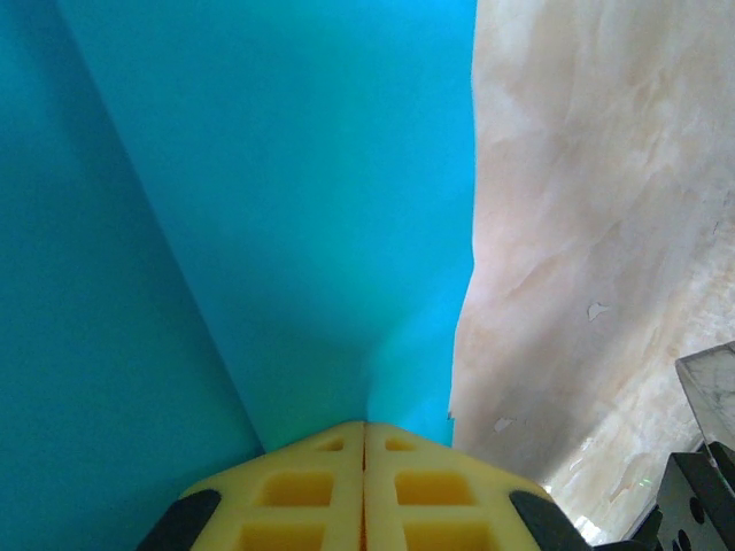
Can you tell me whether the spot at pixel (415, 177) or the spot at pixel (490, 239) is closer to the camera?
=> The nearer one is the spot at pixel (415, 177).
Can you tell me whether the spot at pixel (156, 475) or the spot at pixel (511, 373) is closer to the camera?
=> The nearer one is the spot at pixel (156, 475).
Can you tell me whether the spot at pixel (601, 118) or the spot at pixel (355, 134) is closer to the camera?
=> The nearer one is the spot at pixel (355, 134).
Quick one: depth of the spot at pixel (427, 66) (mm)?
=> I'd estimate 75mm.
Say how far the spot at pixel (601, 118) is from the spot at pixel (156, 475). Measure in mm.
=> 126mm
